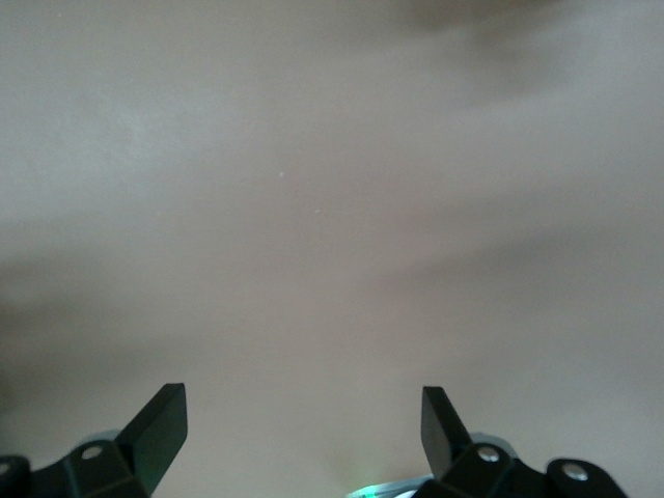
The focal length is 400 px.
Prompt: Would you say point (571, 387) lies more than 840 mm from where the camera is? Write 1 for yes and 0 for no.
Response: 0

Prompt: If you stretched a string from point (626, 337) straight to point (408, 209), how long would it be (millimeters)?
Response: ~401 mm

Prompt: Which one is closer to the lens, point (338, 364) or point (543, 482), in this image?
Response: point (543, 482)

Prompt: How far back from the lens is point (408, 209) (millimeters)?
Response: ~548 mm

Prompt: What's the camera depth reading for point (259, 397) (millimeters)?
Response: ~610 mm

